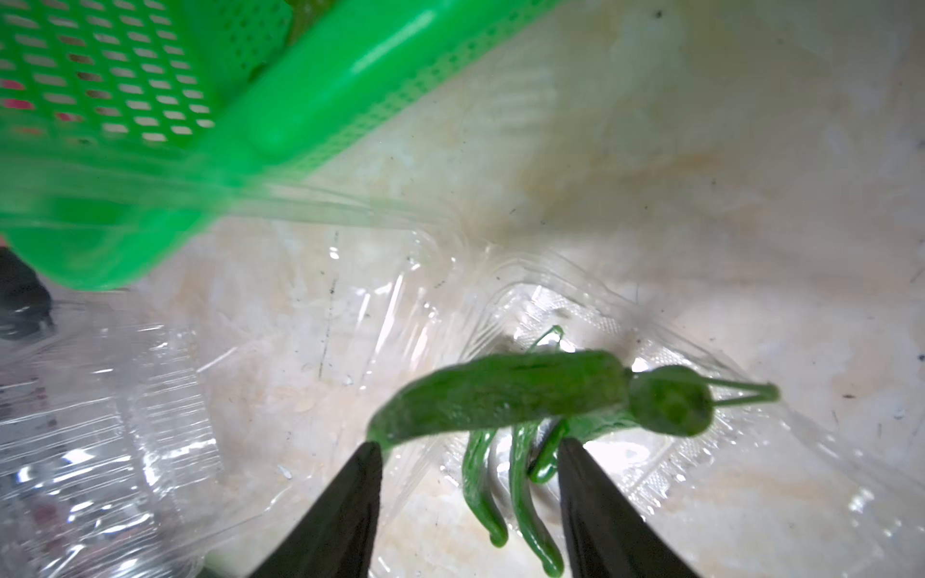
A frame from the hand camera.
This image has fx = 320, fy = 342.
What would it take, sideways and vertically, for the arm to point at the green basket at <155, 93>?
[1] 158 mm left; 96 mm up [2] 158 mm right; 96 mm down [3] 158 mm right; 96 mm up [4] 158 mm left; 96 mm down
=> 1
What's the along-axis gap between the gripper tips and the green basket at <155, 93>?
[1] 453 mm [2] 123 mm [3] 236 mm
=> 2
